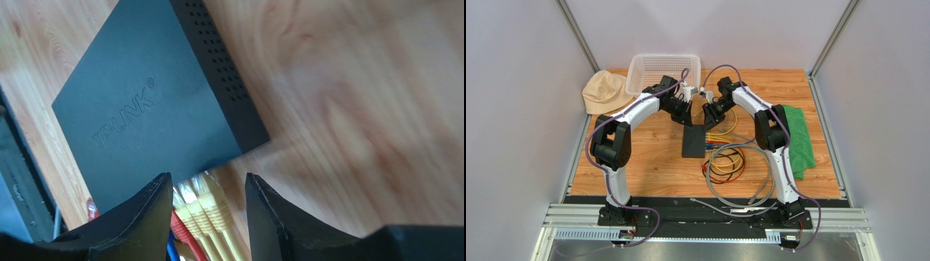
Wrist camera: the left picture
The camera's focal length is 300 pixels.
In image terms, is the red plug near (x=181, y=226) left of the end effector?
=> yes
